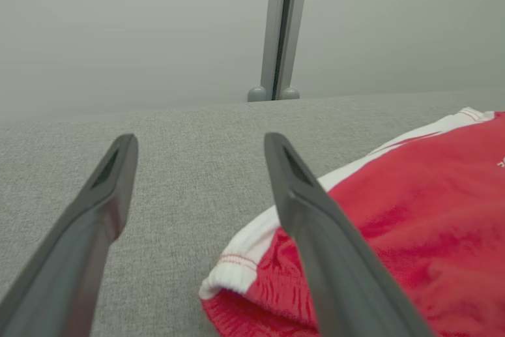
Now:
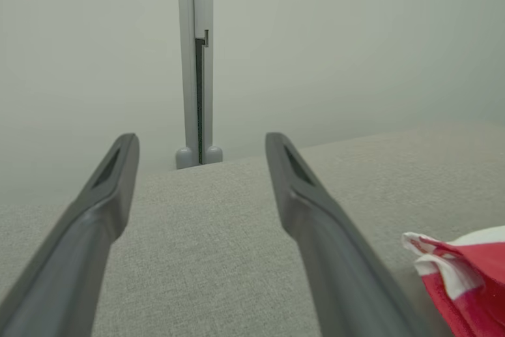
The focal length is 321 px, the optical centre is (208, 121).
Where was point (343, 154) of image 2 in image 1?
[471, 99]
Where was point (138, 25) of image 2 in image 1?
out of view
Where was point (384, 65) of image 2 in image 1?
out of view
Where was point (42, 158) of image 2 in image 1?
[114, 80]
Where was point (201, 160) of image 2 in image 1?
[274, 100]
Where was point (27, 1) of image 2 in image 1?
out of view
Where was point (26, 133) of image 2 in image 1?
[100, 52]
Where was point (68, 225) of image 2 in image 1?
on the gripper
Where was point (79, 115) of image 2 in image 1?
[154, 37]
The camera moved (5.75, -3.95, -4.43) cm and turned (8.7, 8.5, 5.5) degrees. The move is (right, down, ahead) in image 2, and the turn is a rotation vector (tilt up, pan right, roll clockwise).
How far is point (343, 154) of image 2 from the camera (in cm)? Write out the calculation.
In image 1: (471, 99)
Lens distortion: too large to triangulate
Estimated depth ≈ 44.8 cm
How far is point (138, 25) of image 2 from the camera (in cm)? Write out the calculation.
In image 1: out of view, so can't triangulate
Estimated depth ≈ 61.0 cm
